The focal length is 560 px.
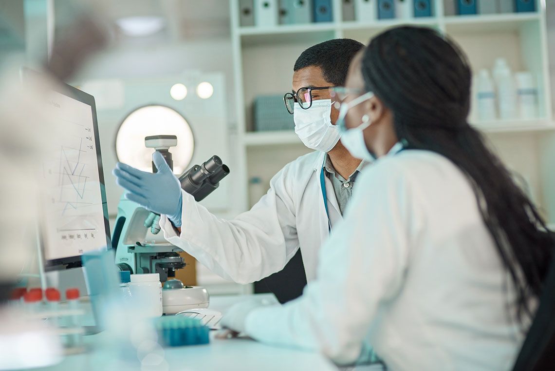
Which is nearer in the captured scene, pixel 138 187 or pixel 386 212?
pixel 386 212

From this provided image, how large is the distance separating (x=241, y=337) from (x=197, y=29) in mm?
2687

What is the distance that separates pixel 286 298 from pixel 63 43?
241 cm

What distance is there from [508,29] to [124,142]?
211cm

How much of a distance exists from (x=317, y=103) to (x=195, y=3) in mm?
1902

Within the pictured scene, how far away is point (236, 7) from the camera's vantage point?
2.76m

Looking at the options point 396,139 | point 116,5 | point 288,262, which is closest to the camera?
point 396,139

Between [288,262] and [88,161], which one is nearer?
[88,161]

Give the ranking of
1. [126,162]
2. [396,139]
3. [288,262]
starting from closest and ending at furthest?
[396,139] → [288,262] → [126,162]

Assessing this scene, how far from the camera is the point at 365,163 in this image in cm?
173

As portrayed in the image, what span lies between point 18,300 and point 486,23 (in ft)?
8.61

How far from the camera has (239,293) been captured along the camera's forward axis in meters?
2.89

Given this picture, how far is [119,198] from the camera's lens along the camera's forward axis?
5.53 feet

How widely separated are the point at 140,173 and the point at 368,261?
70cm

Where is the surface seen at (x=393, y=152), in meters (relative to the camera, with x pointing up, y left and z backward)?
(0.06, -0.20, -0.97)

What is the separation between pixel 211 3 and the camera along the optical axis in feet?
11.0

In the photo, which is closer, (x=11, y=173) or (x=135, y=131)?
(x=11, y=173)

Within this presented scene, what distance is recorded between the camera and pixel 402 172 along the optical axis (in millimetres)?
806

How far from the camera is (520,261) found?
2.72 ft

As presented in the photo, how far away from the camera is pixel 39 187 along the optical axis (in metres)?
1.02

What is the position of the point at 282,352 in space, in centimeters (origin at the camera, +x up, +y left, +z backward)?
(-26, -1, -87)

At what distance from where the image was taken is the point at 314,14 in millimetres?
2777

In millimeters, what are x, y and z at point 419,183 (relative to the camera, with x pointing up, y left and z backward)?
(4, -205, -804)
